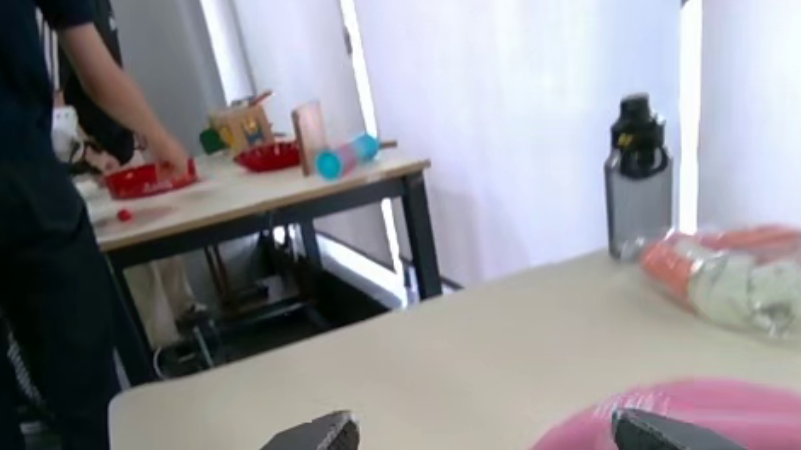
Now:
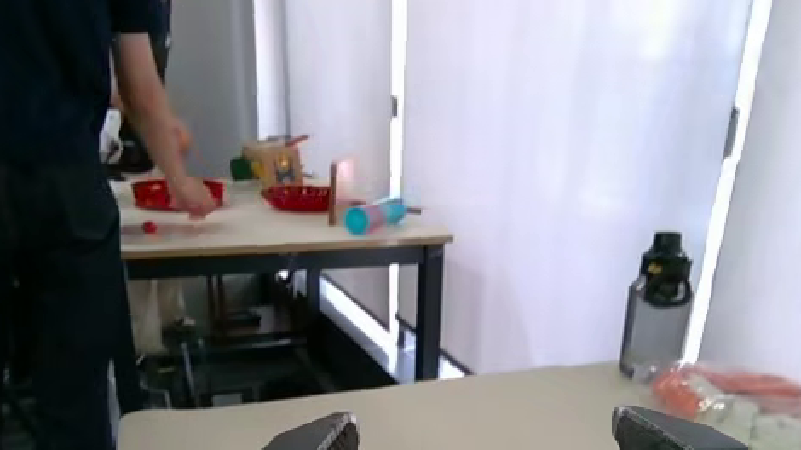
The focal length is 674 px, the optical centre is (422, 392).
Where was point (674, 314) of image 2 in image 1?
[654, 183]
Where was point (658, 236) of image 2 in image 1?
[624, 104]
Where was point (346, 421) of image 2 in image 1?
on the gripper
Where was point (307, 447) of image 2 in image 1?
on the gripper
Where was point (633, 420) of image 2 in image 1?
on the gripper
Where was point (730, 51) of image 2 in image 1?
out of view
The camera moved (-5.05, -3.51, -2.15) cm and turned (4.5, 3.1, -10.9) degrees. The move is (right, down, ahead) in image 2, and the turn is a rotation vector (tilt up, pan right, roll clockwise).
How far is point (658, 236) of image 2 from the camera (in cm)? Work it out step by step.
In image 1: (624, 104)
Lens distortion: small
With the camera's turn undone = (624, 104) rotated by (-4.5, -3.1, 10.9) degrees = (624, 206)
Disparity in x = 624 - 658 = -34 px
Pixels from centre = 624 - 422 = 202 px
Depth = (focal length × move right - pixels from centre × move ahead) / disparity = (674 × (-5.05) - 202 × (-2.15)) / (-34) = (-3403.7 - (-434.3)) / (-34) = -2969.4 / (-34) = 87.3 cm
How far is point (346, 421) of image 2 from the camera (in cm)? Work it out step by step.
In image 1: it moves with the camera, so can't triangulate
Depth by eye ≈ 9.2 cm
